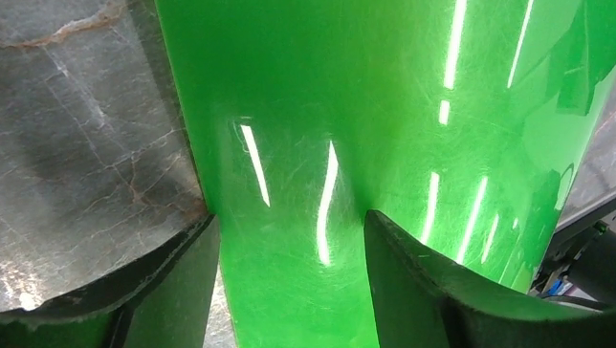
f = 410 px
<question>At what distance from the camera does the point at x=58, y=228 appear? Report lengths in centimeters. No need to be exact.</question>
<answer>Approx. 12 centimetres</answer>
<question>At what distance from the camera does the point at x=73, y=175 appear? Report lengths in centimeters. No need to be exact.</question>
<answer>Approx. 11 centimetres</answer>
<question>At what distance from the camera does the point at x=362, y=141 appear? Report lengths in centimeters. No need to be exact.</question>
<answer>Approx. 15 centimetres</answer>
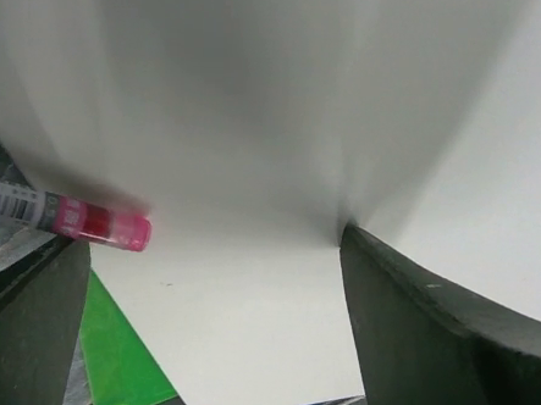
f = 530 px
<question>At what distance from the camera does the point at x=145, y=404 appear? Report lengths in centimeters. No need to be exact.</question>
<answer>Approx. 21 centimetres</answer>
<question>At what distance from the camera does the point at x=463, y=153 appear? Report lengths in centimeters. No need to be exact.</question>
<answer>Approx. 14 centimetres</answer>
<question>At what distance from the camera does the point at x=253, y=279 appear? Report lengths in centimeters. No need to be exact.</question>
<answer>Approx. 17 centimetres</answer>
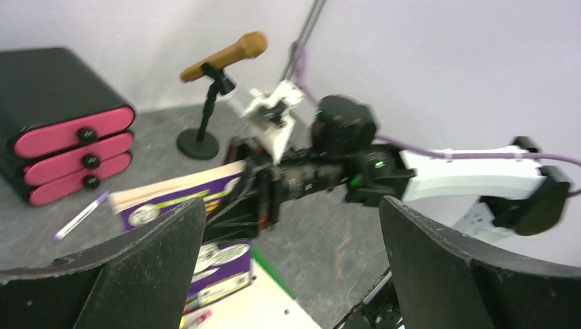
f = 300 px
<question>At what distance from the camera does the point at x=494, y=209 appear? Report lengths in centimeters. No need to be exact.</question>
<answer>Approx. 45 centimetres</answer>
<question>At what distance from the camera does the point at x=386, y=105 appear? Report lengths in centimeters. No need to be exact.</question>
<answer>Approx. 91 centimetres</answer>
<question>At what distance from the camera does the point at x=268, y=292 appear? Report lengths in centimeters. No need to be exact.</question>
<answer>Approx. 57 centimetres</answer>
